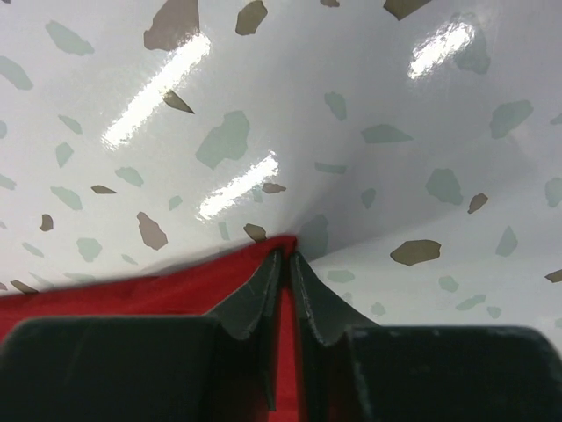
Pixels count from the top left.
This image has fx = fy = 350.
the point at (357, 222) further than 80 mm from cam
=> yep
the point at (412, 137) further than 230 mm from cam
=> nope
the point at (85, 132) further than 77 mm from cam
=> yep
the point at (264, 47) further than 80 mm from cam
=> yep
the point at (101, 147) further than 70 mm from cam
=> yep
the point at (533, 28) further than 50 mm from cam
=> yep
